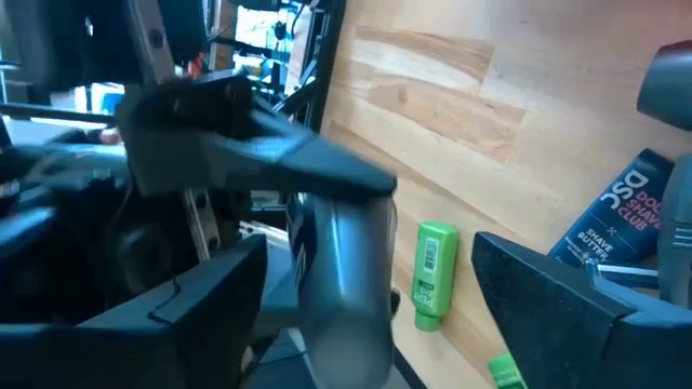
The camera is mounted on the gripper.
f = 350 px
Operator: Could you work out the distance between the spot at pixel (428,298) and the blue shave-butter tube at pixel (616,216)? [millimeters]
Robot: approx 160 mm
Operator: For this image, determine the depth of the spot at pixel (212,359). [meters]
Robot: It's 0.072 m away.
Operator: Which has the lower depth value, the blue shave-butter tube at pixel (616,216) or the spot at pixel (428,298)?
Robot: That would be the blue shave-butter tube at pixel (616,216).
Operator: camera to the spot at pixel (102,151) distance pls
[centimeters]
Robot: Depth: 14.4 cm.
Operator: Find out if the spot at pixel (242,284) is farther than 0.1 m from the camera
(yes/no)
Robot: No.
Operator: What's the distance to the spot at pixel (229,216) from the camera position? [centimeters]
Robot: 16.1 cm.
